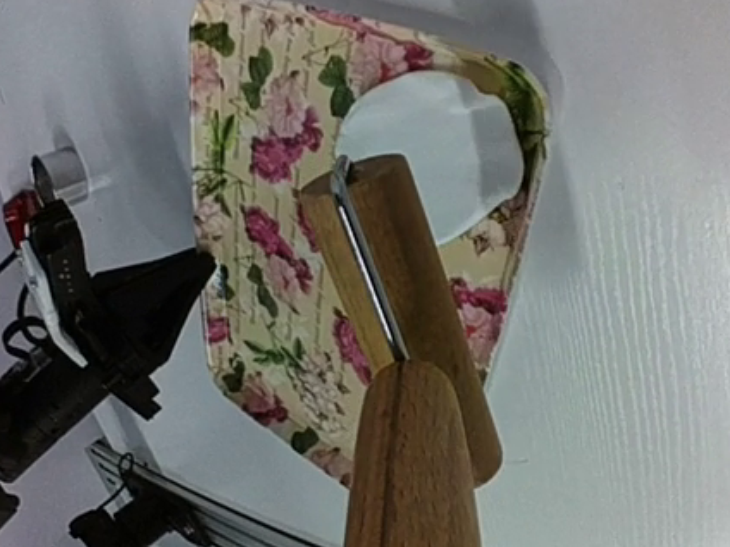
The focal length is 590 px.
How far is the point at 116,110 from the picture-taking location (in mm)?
424

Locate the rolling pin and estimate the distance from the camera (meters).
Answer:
[403, 312], 0.146 meters

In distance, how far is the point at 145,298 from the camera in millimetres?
353

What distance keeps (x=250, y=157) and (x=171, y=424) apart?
0.39 meters

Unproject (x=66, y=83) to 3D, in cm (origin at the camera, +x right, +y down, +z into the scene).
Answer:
(-26.8, -16.9, 46.9)

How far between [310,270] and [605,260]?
0.17 metres

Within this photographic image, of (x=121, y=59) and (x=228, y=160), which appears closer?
(x=228, y=160)

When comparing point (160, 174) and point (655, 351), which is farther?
point (160, 174)

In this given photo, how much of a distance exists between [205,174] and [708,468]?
322 mm

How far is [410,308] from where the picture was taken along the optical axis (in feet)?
0.48

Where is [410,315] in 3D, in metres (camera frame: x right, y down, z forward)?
(0.011, 0.010, 0.146)

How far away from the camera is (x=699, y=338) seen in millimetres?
206

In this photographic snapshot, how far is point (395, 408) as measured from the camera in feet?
0.41

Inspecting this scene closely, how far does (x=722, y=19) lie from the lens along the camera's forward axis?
0.16 m

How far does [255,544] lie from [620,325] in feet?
1.60

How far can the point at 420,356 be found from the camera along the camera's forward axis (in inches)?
5.75

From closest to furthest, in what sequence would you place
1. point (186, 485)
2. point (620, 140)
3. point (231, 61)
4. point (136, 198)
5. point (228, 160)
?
point (620, 140), point (231, 61), point (228, 160), point (136, 198), point (186, 485)

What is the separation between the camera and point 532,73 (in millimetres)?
209
